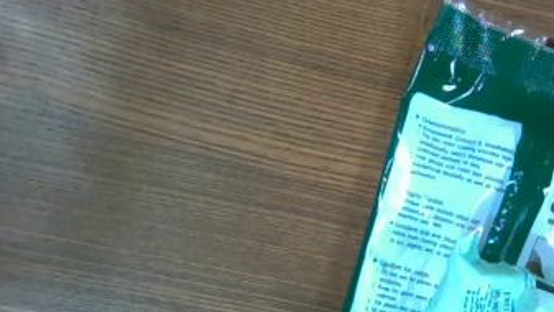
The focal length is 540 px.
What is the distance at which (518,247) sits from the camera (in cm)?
23.6

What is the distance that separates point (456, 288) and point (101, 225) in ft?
0.520

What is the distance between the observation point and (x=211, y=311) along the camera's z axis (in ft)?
0.808

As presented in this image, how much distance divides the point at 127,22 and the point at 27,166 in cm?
8.0

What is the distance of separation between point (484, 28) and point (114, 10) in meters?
0.169

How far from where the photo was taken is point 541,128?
0.782ft

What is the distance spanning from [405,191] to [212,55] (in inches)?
4.22

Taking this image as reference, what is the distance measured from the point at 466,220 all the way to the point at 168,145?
13.9 cm

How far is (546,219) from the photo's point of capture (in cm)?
23.5

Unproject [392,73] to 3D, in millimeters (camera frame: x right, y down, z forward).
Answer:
(54, -39, 251)

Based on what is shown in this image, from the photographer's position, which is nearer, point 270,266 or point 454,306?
point 454,306

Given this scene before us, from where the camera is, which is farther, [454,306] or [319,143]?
[319,143]

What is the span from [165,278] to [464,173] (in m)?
0.144

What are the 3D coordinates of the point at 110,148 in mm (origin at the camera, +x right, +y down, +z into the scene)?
(-75, -3, 248)

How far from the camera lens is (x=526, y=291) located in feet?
0.675

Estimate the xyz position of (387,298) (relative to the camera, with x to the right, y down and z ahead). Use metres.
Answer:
(0.049, 0.063, 0.232)

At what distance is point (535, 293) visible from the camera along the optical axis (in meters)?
0.206

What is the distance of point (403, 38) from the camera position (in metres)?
0.251

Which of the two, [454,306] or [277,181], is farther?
[277,181]

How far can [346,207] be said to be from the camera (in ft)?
0.815

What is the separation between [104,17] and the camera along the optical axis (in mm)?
250
